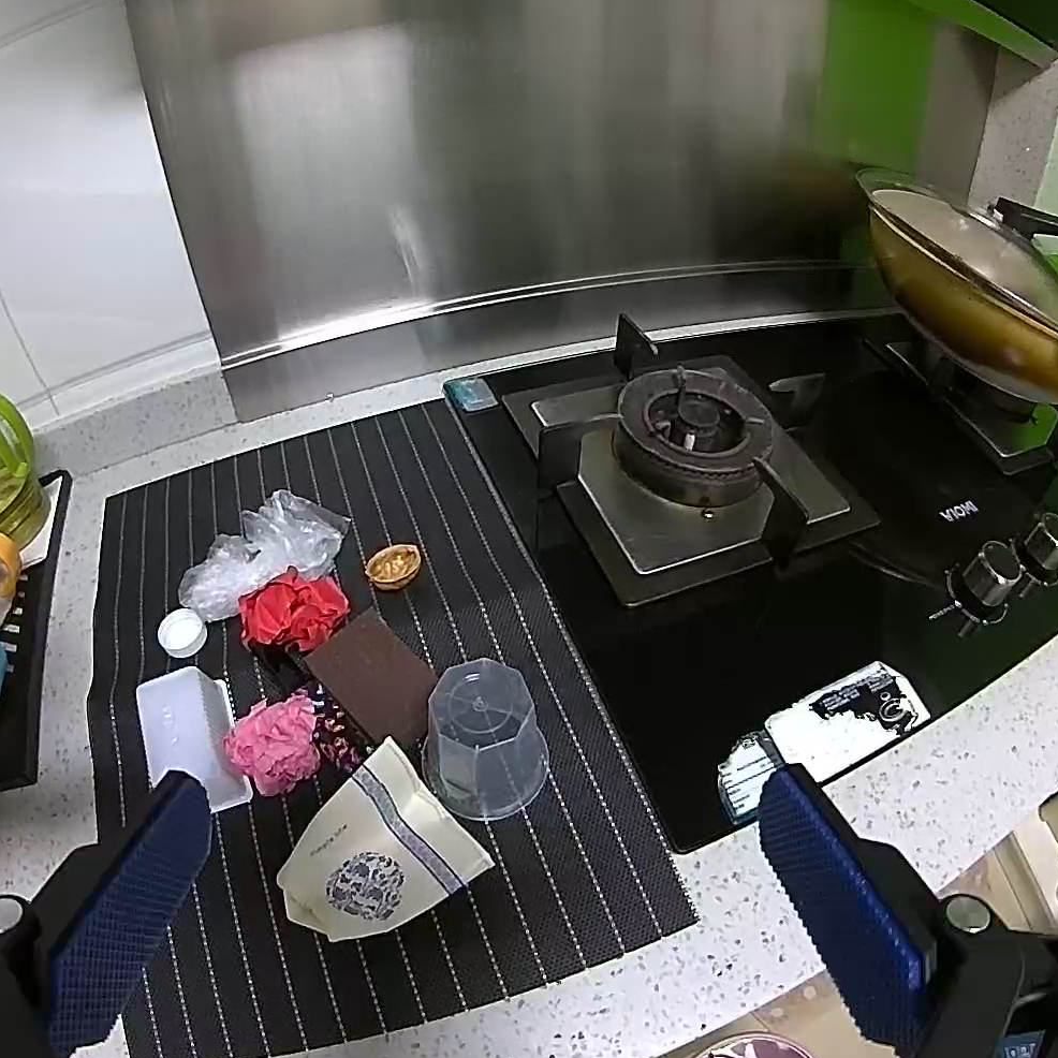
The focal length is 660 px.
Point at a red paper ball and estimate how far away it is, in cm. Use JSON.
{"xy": [293, 608], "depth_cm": 36.9}
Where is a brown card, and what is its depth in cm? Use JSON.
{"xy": [371, 685], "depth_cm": 34.8}
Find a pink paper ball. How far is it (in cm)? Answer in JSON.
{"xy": [270, 743], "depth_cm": 31.0}
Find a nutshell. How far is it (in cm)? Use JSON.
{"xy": [395, 562], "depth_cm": 42.3}
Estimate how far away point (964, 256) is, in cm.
50.8
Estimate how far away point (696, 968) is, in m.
0.27
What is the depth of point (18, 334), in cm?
40.5
